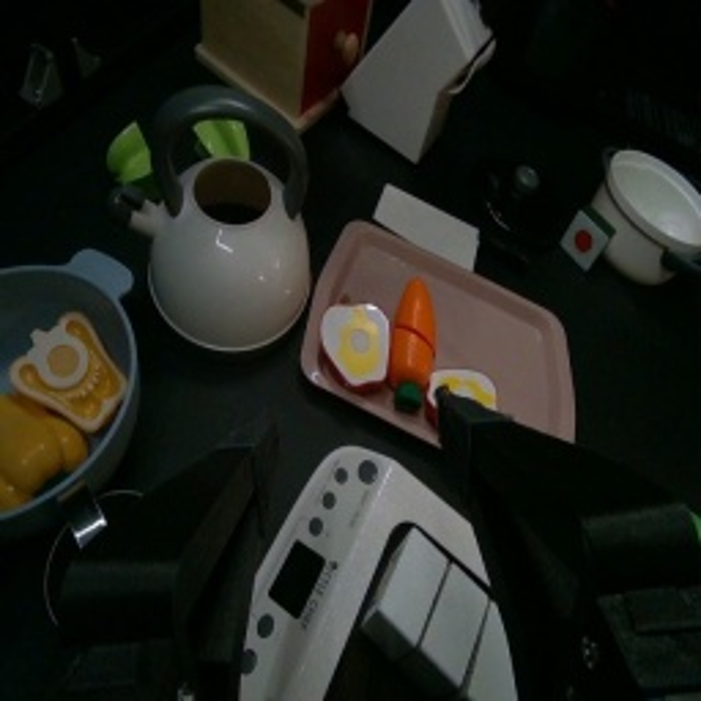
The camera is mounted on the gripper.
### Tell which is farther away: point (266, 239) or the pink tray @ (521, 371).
The pink tray @ (521, 371)

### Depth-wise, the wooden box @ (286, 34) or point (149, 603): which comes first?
Point (149, 603)

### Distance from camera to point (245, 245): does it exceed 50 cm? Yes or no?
No

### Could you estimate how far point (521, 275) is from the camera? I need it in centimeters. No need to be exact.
48 cm

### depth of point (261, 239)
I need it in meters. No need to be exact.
0.32 m

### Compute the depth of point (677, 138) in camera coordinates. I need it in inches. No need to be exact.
28 in

